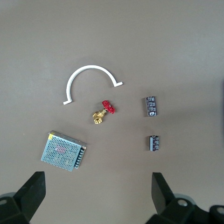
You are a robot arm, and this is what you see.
Tell me the distance from the camera to the red handwheel at (109, 107).
a. 830 mm
b. 562 mm
Answer:
b. 562 mm
how far is the surface at (190, 172) from the red handwheel at (109, 107) in real life
a. 549 mm
b. 376 mm
Answer:
b. 376 mm
Distance of the surface at (179, 106) from the lens?
a. 1734 mm
b. 603 mm
c. 1220 mm
d. 858 mm
Answer:
b. 603 mm
I want to know how far the surface at (130, 16) is from the camera.
a. 563 mm
b. 1053 mm
Answer:
a. 563 mm
I want to know how far the surface at (81, 108) is from the camera.
a. 326 mm
b. 606 mm
Answer:
b. 606 mm
Now find how far the surface at (142, 132) is from the surface at (108, 141).
a. 61 mm
b. 120 mm
c. 236 mm
Answer:
b. 120 mm
What depth would a depth sensor at the camera report for the surface at (91, 209)?
a. 661 mm
b. 1337 mm
Answer:
a. 661 mm
Give me the range from the camera to the surface at (108, 141).
a. 400 mm
b. 622 mm
c. 969 mm
Answer:
b. 622 mm
